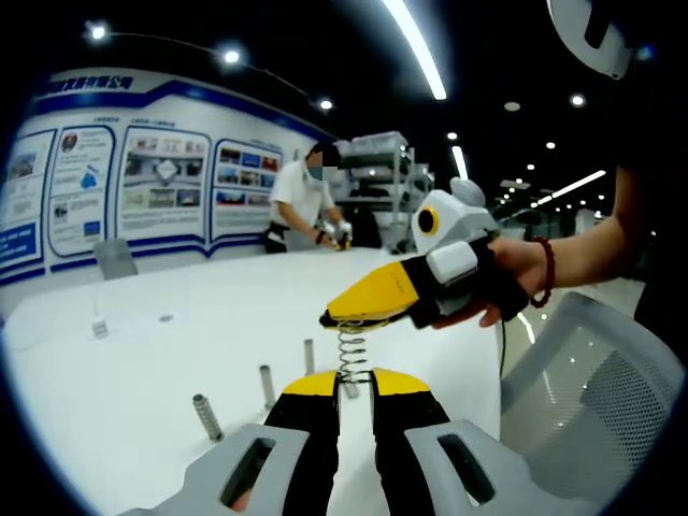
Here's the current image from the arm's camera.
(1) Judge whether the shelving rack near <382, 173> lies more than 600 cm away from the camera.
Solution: nope
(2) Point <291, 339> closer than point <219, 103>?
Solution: yep
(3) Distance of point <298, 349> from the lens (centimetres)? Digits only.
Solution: 34.5
